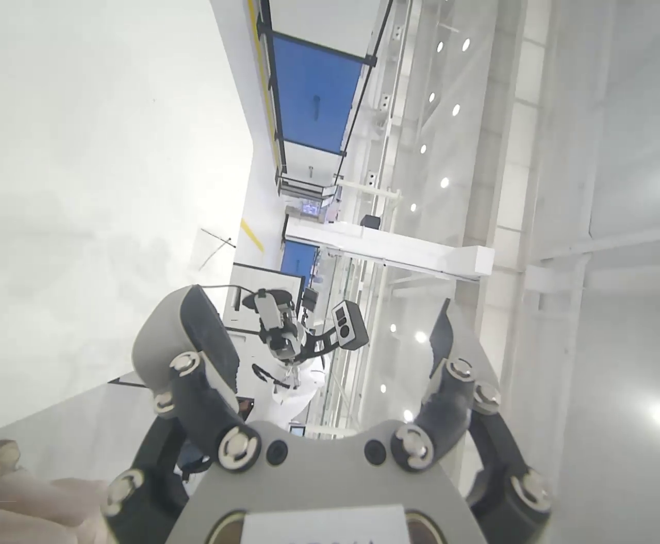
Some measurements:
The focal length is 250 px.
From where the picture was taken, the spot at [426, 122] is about 5.5 meters away.
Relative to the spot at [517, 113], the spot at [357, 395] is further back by 1.9 meters.
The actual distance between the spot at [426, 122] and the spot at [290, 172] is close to 3.8 meters.
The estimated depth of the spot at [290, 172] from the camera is 4.0 meters.
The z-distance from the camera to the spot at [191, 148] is 0.4 meters.
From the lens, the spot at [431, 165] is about 5.4 meters away.
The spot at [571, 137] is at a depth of 3.3 meters.
